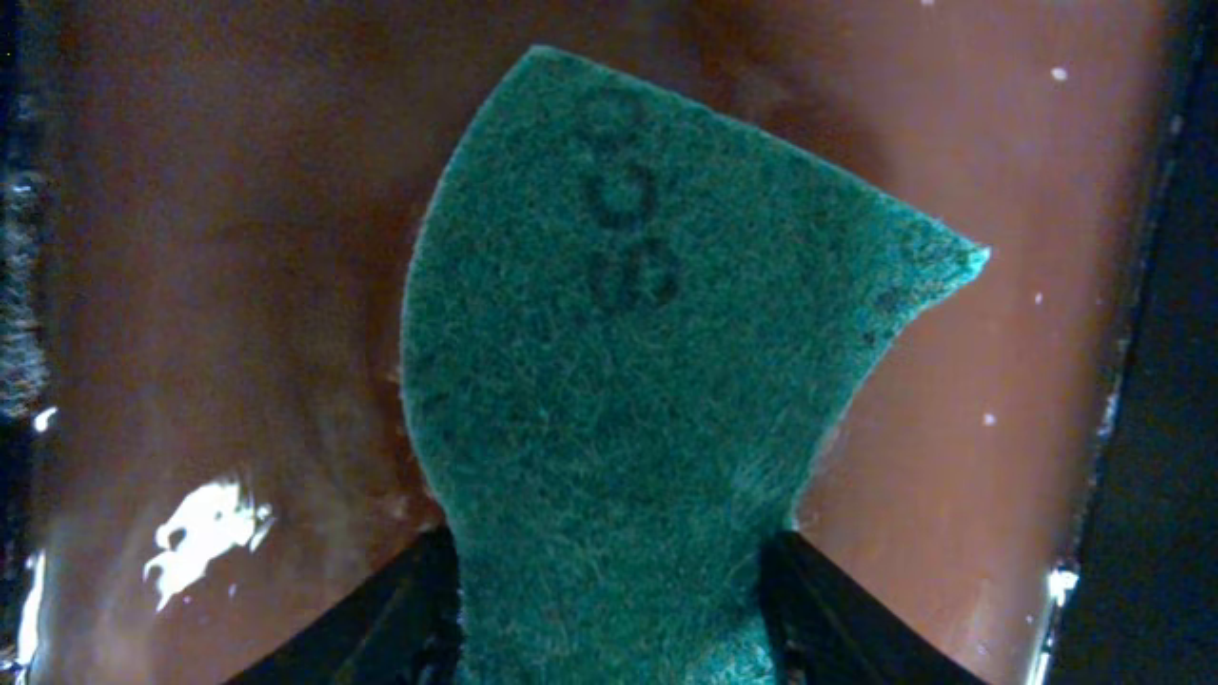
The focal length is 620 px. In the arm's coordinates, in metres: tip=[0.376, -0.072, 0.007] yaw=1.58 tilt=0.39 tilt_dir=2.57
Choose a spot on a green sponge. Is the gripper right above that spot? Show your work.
Green sponge: at (670, 282)
Spot straight below the gripper: (608, 561)
Gap right in the image ~ 0.006 m
Gap up in the image ~ 0.043 m
Image right, in the arm's axes = (cos(yaw), sin(yaw)) = (cos(1.58), sin(1.58)) = (-0.009, 1.000)
Image up, in the arm's axes = (-sin(yaw), cos(yaw)) = (-1.000, -0.009)
Move = gap right * image right + gap up * image up = 0.006 * (-0.009, 1.000) + 0.043 * (-1.000, -0.009) = (-0.043, 0.006) m
New position = tip + move = (0.376, -0.072) + (-0.043, 0.006) = (0.333, -0.066) m
Distance to move = sqrt((-0.043)**2 + 0.006**2) = 0.043 m
Lined up (within 0.02 m)? 0.043 >= 0.02, so no
